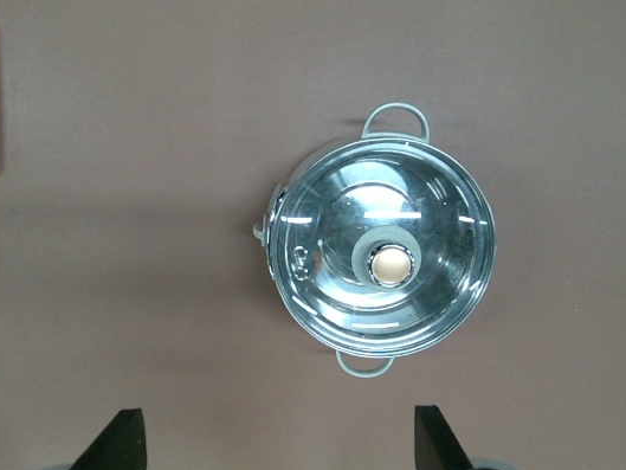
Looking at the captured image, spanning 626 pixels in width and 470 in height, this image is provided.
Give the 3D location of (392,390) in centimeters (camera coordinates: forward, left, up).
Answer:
(66.0, -11.5, -22.6)

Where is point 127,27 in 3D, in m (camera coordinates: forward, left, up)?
(0.569, 0.230, 0.256)

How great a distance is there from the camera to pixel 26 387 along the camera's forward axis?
658 mm

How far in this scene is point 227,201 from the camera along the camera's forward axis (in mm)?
609

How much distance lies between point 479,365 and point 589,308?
0.565ft

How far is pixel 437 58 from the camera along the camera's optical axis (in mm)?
577

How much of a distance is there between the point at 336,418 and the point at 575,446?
0.366m

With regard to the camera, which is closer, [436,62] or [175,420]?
[436,62]

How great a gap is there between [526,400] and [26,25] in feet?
2.763

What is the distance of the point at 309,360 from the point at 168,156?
0.340 m

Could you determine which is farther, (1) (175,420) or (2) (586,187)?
(1) (175,420)

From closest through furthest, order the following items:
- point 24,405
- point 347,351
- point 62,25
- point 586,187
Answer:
1. point 347,351
2. point 62,25
3. point 586,187
4. point 24,405

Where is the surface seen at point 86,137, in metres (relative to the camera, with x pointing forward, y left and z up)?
(0.593, 0.293, 0.126)

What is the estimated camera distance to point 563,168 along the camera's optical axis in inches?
23.73

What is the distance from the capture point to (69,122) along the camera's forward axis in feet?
1.932

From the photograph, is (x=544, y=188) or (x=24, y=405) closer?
(x=544, y=188)

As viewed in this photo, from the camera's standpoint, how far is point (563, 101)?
23.12 inches

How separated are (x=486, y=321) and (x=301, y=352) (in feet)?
0.873

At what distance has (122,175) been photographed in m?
0.602

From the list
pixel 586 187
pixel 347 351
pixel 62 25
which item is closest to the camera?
pixel 347 351

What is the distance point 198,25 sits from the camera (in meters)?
0.569

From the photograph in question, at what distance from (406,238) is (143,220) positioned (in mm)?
357

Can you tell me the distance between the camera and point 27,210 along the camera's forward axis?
610 millimetres
